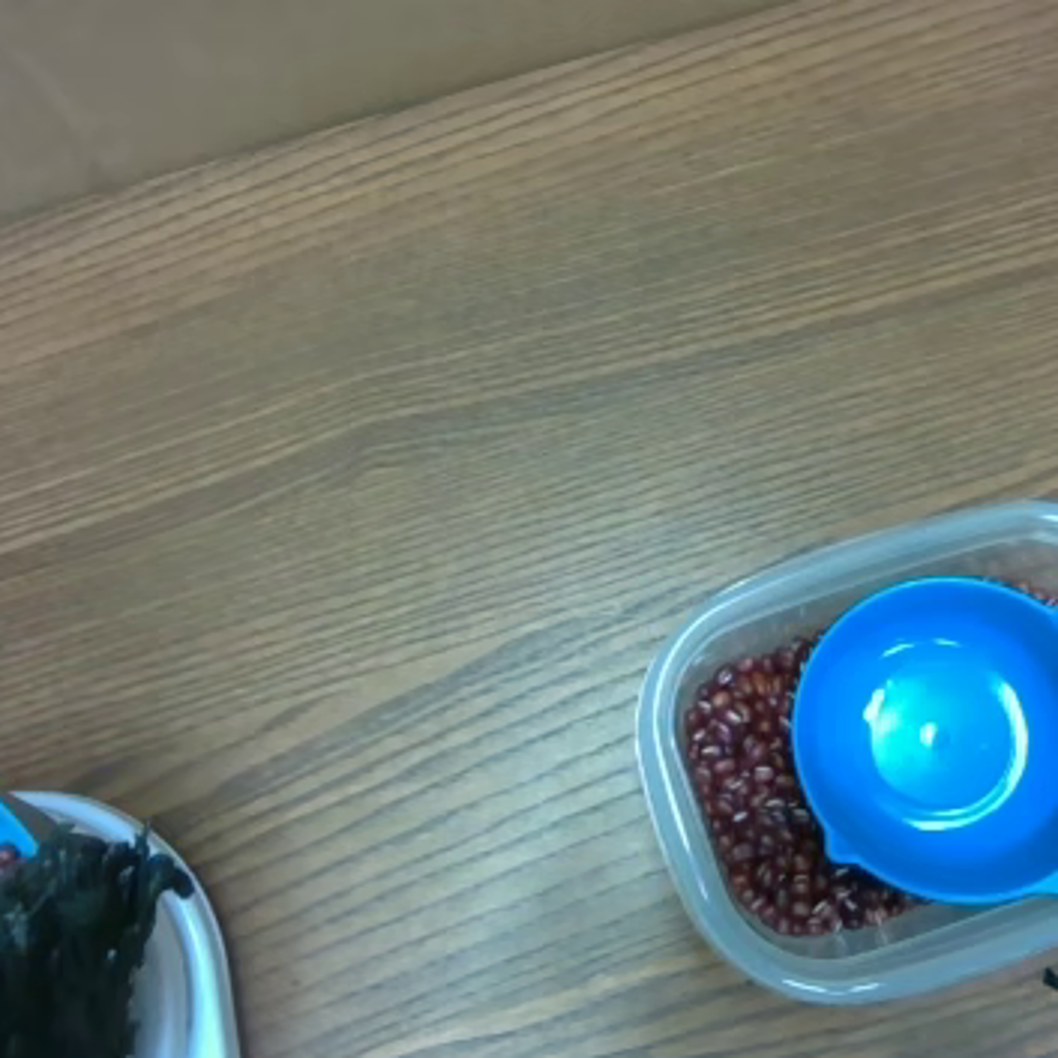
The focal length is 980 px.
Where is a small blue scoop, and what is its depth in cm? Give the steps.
Location: (954, 735)
Edges: (956, 903), (964, 580)
Size in pixels = √((964 - 956)² + (903 - 580)²) = 323 px
True size ≈ 8.8 cm
Distance from the camera = focal length · true size / size in pixels = 980 · 8.8 / 323 = 26.7 cm
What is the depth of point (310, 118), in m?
0.436
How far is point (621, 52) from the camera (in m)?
0.448
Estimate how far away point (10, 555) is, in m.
0.378
